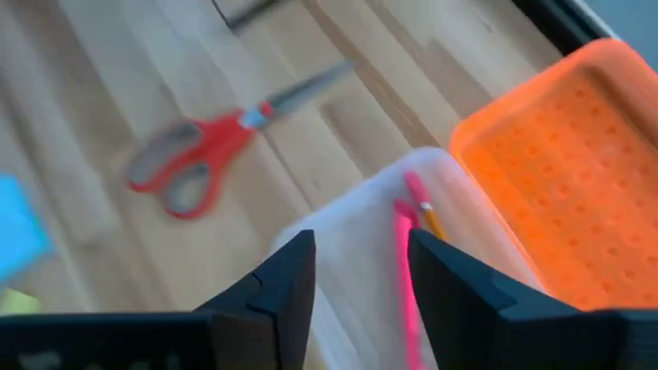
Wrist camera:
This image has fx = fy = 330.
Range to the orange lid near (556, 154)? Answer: 246 mm
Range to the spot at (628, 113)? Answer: 241 mm
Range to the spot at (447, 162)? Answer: 251 mm
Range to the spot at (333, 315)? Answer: 236 mm
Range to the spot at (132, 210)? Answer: 259 mm
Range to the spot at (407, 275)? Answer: 239 mm
